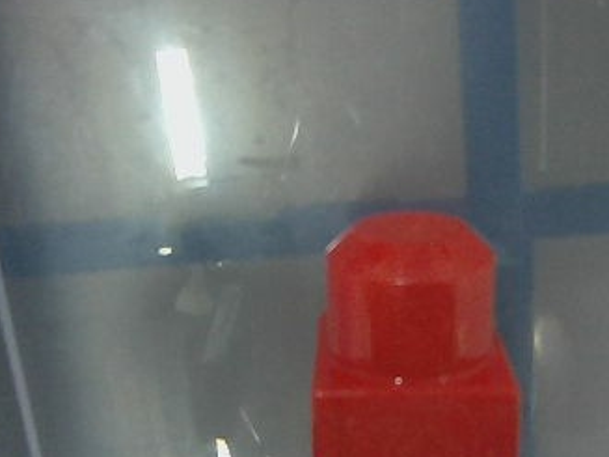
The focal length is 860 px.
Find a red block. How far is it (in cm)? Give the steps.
Pixel: (412, 390)
Edge pixels: (313, 410), (518, 410)
Size in the image = 518 − 313 = 205 px
Real size ≈ 3.0 cm
Depth = focal length × real size / size in the image = 860 × 3.0 / 205 = 12.6 cm
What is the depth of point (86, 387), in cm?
16.7
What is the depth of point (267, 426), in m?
0.170
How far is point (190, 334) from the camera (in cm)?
16.5
